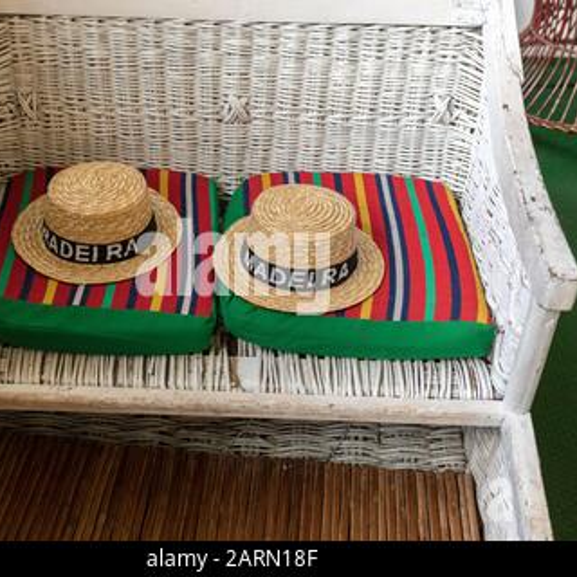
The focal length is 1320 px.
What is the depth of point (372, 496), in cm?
244.0
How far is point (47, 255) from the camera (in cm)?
236.8
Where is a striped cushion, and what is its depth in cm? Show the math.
Position in the image: (410, 282)
Endpoints: (226, 224), (482, 285)
Apparent span = sqrt((482 - 226)**2 + (285 - 224)**2) = 263 px
Actual span ~ 46.0 cm
Distance from the camera = focal length * actual span / apparent span = 1320 * 46.0 / 263 = 230.9 cm
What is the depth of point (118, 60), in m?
2.514
